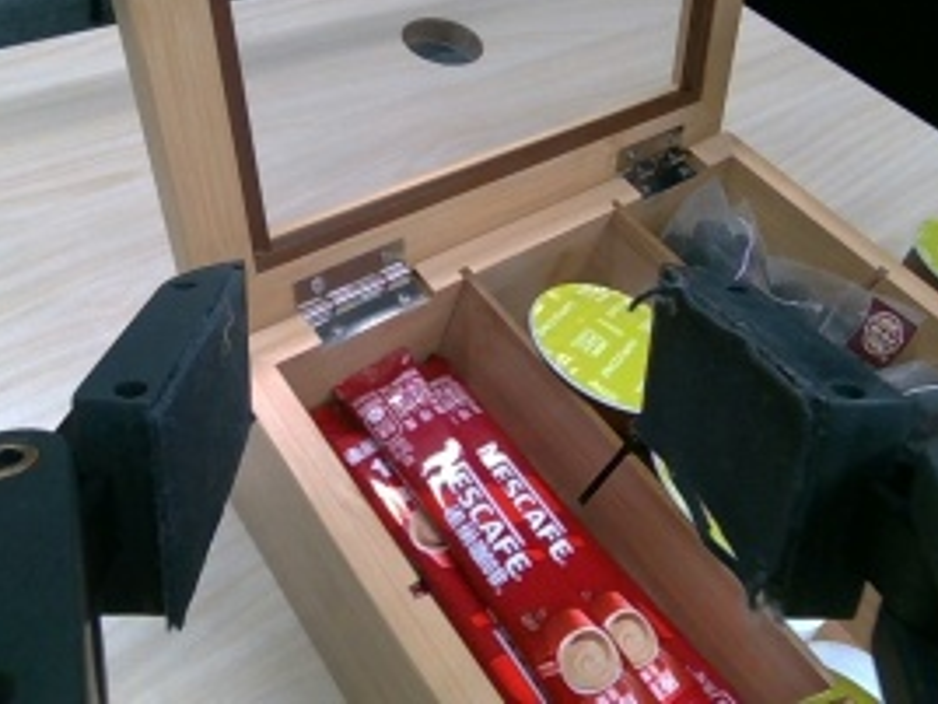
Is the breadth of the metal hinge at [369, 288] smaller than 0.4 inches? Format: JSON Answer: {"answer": false}
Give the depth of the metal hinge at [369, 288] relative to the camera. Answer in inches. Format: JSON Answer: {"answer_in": 8.8}
